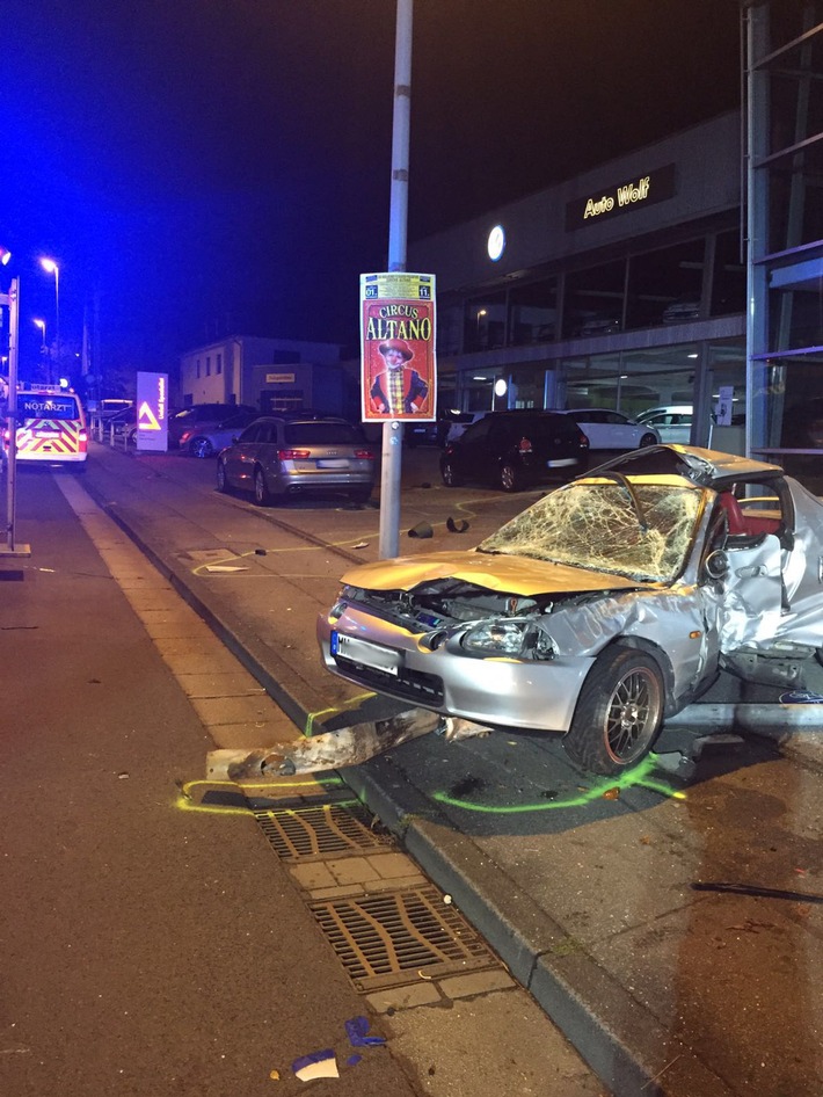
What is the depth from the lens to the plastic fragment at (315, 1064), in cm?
277.7
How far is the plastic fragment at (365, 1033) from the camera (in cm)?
295.1
